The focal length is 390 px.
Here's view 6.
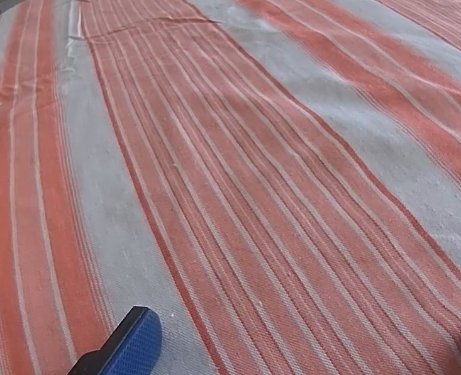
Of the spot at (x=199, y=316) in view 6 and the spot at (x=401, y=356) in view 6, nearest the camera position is the spot at (x=401, y=356) in view 6.
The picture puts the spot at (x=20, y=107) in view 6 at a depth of 8.9 in.
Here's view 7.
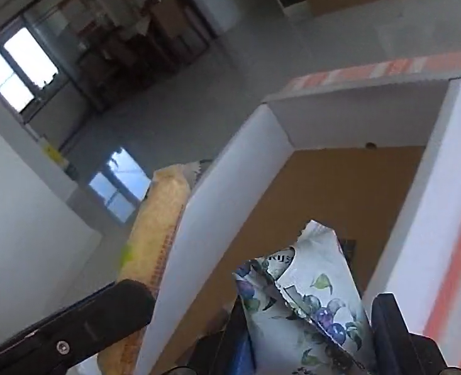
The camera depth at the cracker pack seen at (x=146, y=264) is 6.2 in.
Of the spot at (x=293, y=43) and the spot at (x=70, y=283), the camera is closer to the spot at (x=70, y=283).
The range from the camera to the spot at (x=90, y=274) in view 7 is 87.4 in.
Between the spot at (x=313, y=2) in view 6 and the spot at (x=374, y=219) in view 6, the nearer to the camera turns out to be the spot at (x=374, y=219) in view 6.
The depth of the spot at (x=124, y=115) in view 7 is 173.0 in.
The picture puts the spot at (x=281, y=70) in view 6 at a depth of 7.6 in.
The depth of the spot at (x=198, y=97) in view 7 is 125.7 in.
